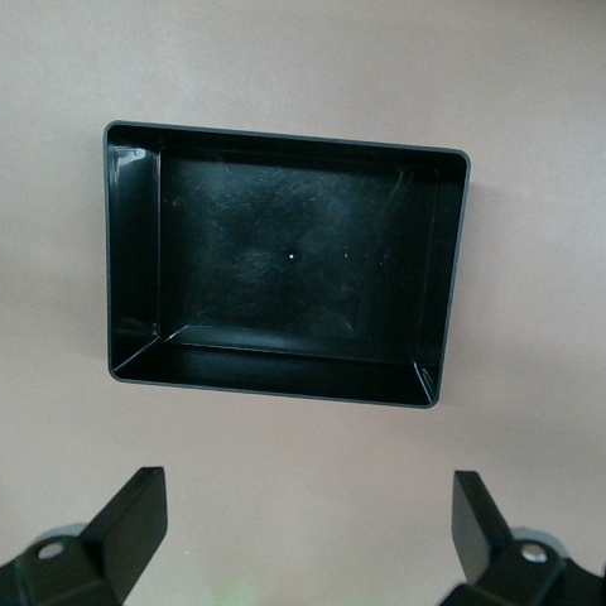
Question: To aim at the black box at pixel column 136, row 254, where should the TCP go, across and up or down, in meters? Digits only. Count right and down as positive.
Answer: [-0.201, -0.072]

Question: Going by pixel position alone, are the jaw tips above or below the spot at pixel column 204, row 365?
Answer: below

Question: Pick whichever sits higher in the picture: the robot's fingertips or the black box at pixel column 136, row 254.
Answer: the black box at pixel column 136, row 254

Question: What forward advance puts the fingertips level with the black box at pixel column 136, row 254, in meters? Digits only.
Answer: 0.348

